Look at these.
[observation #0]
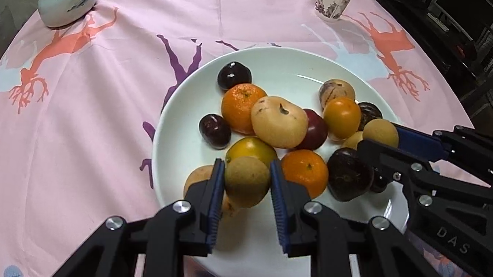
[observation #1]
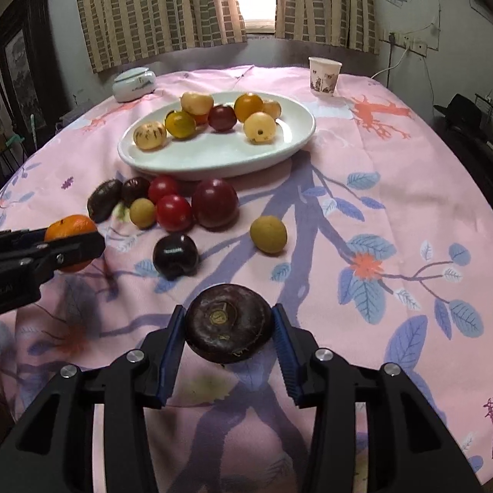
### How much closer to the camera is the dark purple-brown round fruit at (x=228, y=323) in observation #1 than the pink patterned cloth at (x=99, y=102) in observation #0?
11.7 centimeters

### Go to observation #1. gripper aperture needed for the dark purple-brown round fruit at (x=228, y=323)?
4.2 centimeters

